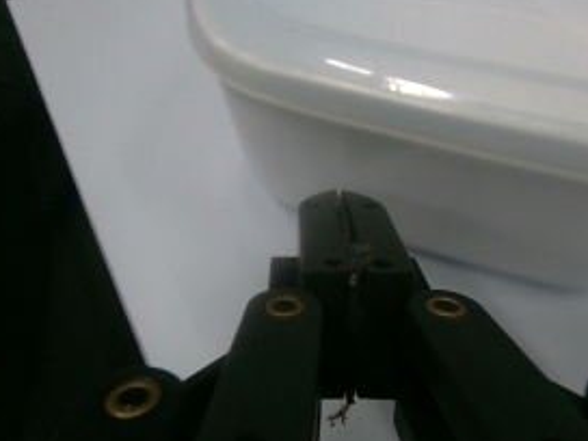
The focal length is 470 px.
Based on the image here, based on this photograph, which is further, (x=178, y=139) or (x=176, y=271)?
(x=178, y=139)

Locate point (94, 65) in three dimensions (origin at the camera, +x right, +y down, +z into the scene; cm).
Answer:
(-7.9, -6.1, 18.4)

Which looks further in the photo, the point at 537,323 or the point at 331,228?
the point at 537,323

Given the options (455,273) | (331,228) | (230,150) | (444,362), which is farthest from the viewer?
(230,150)

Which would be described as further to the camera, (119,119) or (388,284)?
(119,119)

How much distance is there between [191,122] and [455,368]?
0.432 feet

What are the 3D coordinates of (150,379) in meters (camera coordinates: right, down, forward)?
(-0.019, 0.021, 0.062)

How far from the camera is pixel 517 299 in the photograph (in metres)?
0.13

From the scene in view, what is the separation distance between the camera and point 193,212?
0.485ft

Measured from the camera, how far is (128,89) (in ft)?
0.58

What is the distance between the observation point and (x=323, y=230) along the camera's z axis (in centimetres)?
9.1

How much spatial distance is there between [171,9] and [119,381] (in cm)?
17.7

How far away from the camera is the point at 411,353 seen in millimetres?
72

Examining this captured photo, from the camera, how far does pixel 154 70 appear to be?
18.0 centimetres

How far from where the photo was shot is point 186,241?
143 mm

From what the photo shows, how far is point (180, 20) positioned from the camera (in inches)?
7.60

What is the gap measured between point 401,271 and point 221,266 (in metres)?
0.07

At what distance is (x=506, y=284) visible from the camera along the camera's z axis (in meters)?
0.13

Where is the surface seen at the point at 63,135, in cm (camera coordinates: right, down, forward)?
(-8.3, -3.1, 16.8)

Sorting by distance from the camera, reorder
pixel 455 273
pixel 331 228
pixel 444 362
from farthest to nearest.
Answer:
pixel 455 273
pixel 331 228
pixel 444 362

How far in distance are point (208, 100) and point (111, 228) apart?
0.06 metres

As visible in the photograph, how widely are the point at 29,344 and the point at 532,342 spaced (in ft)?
0.57
